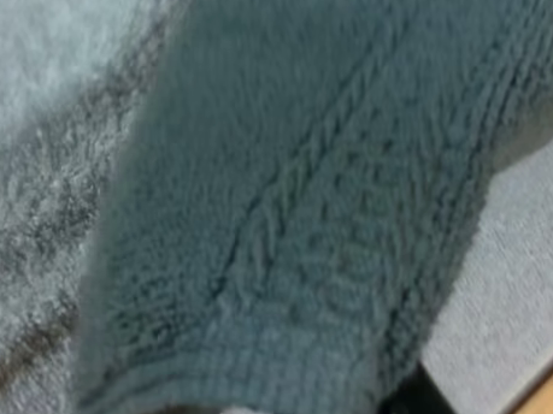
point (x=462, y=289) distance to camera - 31.2 cm.
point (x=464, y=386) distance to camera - 30.9 cm.
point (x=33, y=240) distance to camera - 27.2 cm.
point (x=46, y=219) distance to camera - 27.3 cm.
